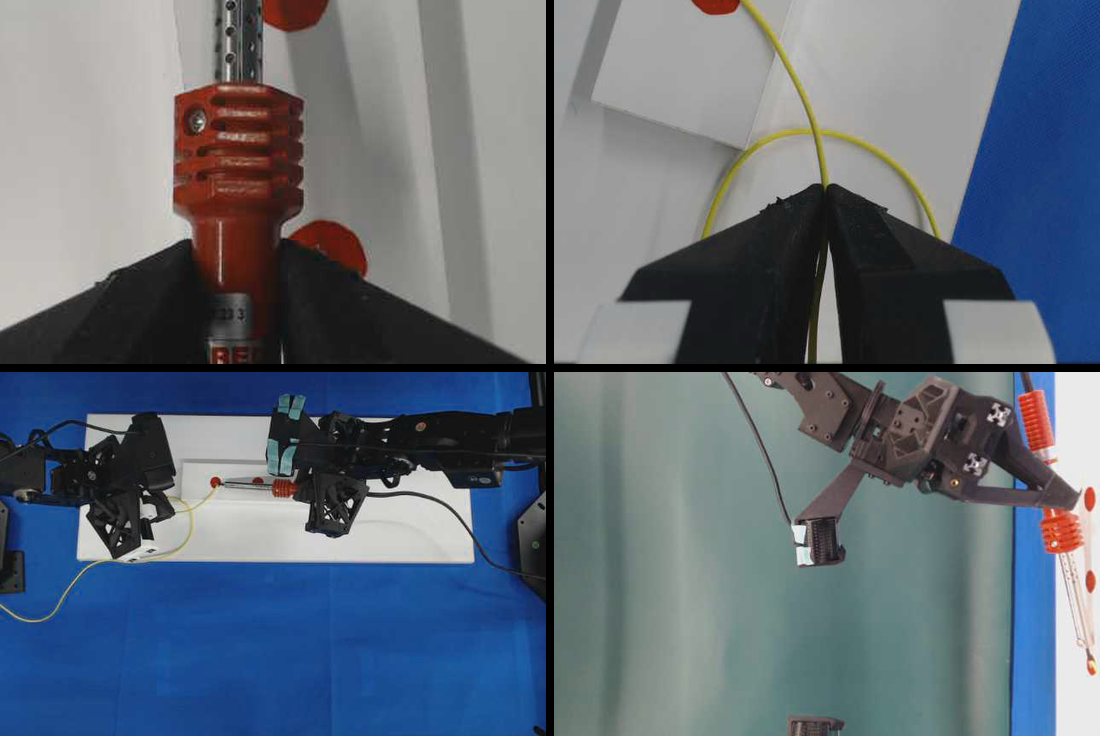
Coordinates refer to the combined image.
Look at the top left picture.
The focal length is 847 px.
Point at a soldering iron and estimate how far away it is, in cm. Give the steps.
Location: (235, 166)
Edge pixels: (175, 209), (300, 209)
Apparent span = 300 - 175 = 125 px
Physical span ≈ 2.2 cm
Depth = focal length * physical span / apparent span = 847 * 2.2 / 125 = 14.9 cm
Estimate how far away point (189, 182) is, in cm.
14.9
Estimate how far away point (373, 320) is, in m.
0.100
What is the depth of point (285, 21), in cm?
19.5
